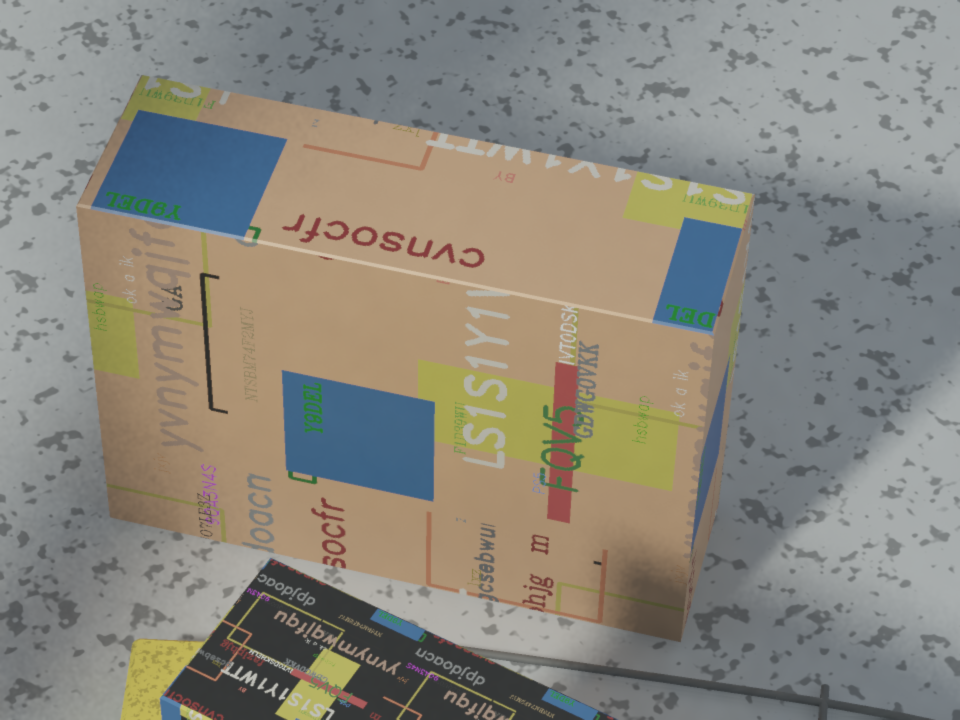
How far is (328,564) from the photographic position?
45.43 inches

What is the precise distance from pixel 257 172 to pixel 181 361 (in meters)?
0.078

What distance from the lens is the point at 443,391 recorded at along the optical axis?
106.6 centimetres

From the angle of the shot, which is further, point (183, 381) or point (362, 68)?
point (362, 68)

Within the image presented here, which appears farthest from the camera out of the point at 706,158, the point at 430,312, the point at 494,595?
the point at 706,158

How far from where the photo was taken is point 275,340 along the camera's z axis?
107.0 centimetres

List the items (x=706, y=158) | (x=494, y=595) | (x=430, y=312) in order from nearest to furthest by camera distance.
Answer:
(x=430, y=312) → (x=494, y=595) → (x=706, y=158)

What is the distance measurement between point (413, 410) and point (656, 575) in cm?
10.9

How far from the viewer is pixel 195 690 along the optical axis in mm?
863

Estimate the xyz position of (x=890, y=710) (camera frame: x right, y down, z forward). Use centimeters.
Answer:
(14.6, 12.5, 111.2)

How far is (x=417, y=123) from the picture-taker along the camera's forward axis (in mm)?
1316

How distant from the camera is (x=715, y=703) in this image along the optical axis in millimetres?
1116

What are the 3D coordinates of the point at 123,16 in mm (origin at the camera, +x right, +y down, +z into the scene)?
(-155, -150, 1358)

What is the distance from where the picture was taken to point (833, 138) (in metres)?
1.315

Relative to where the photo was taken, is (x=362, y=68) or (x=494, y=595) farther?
(x=362, y=68)

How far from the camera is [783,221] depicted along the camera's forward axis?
1.281 metres

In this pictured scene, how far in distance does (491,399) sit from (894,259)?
26.8 cm

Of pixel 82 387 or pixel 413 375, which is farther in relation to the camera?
pixel 82 387

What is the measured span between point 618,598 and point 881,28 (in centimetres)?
35.4

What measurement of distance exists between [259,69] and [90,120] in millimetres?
77

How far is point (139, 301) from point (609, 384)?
0.166 m

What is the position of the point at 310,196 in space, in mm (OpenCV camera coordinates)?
(-57, -55, 1050)

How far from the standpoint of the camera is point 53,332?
4.041ft
